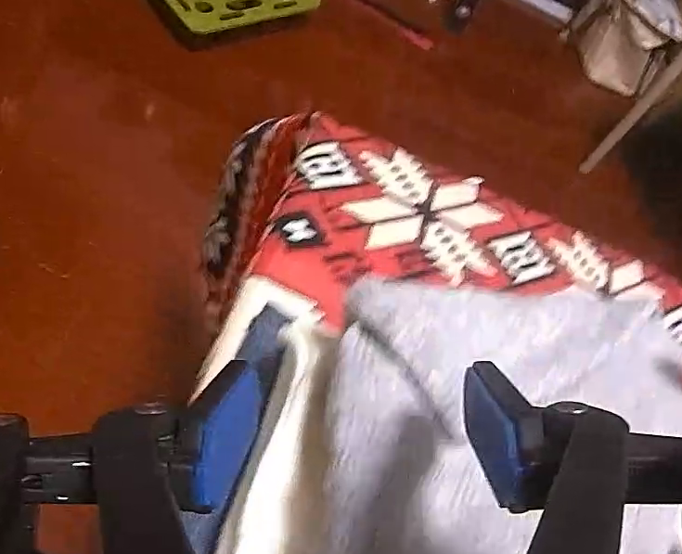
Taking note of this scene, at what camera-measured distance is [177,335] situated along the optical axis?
869 millimetres

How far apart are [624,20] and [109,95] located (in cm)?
117.2

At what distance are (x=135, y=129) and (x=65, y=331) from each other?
36.8cm

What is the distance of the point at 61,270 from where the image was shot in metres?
0.86

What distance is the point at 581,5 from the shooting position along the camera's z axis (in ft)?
5.40

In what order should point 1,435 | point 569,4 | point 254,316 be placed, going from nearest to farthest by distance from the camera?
point 1,435, point 254,316, point 569,4

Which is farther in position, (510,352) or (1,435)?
(510,352)

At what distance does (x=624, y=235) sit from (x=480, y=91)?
0.42m

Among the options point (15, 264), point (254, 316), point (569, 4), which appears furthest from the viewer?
point (569, 4)

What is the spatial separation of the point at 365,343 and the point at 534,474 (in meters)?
0.11

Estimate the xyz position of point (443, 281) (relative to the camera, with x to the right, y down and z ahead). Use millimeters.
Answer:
(56, 3, 378)

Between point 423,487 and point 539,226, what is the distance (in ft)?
0.94

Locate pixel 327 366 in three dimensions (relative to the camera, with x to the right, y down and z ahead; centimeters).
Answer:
(-0.5, 2.9, 22.6)

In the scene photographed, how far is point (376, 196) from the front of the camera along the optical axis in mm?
396

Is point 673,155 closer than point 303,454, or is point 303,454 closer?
point 303,454

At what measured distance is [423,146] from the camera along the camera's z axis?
1234mm

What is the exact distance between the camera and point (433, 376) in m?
0.20

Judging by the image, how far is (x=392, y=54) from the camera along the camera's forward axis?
136.3cm

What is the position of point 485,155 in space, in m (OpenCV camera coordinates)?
(0.275, -0.229, 1.278)

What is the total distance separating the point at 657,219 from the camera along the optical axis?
1364 mm

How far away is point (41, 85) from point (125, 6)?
0.27 metres

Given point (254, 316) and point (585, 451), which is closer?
point (585, 451)

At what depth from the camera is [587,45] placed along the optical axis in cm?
157.5
